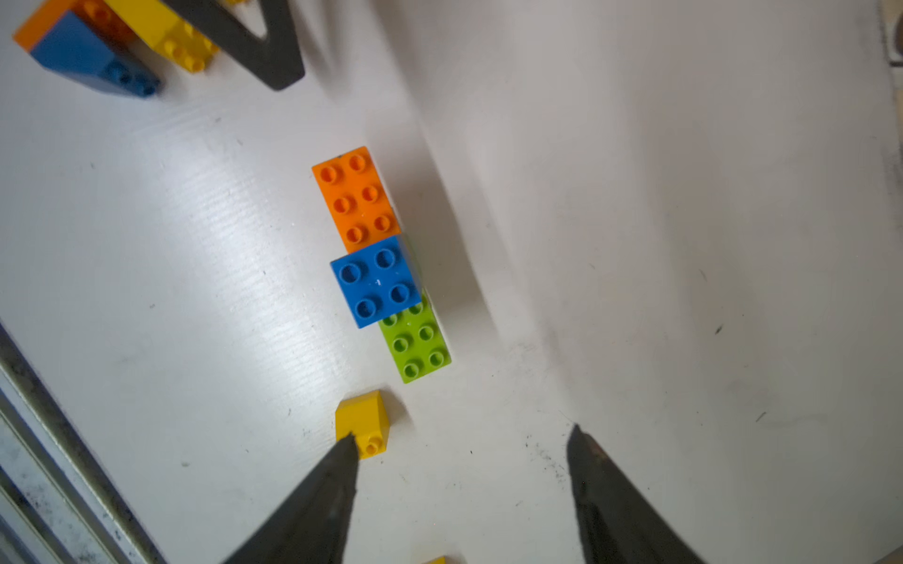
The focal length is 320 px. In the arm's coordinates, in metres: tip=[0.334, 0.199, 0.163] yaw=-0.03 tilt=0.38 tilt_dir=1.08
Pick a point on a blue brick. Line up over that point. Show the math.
Blue brick: pixel (376, 280)
Spot straight below the gripper: (431, 349)
Gap right in the image ≈ -0.028 m
Gap up in the image ≈ 0.042 m
Image right, in the arm's axes = (cos(yaw), sin(yaw)) = (cos(-0.03), sin(-0.03)) = (1.000, -0.030)
Image up, in the arm's axes = (-sin(yaw), cos(yaw)) = (0.030, 1.000)
Move = gap right × image right + gap up × image up = -0.028 × (1.000, -0.030) + 0.042 × (0.030, 1.000) = (-0.027, 0.043) m
New position = tip + move = (0.334, 0.199) + (-0.027, 0.043) = (0.307, 0.242) m
Distance to move = √((-0.027)² + 0.043²) = 0.051 m
Lined up already (within 0.02 m)? 0.051 ≥ 0.02, so no
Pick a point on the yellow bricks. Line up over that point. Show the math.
Yellow bricks: pixel (364, 422)
Spot straight below the gripper: (431, 349)
Gap right in the image ≈ -0.045 m
Gap up in the image ≈ -0.065 m
Image right, in the arm's axes = (cos(yaw), sin(yaw)) = (cos(-0.03), sin(-0.03)) = (1.000, -0.030)
Image up, in the arm's axes = (-sin(yaw), cos(yaw)) = (0.030, 1.000)
Move = gap right × image right + gap up × image up = -0.045 × (1.000, -0.030) + (-0.065) × (0.030, 1.000) = (-0.047, -0.064) m
New position = tip + move = (0.334, 0.199) + (-0.047, -0.064) = (0.287, 0.135) m
Distance to move = √((-0.047)² + (-0.064)²) = 0.079 m
Lined up already (within 0.02 m)? 0.079 ≥ 0.02, so no
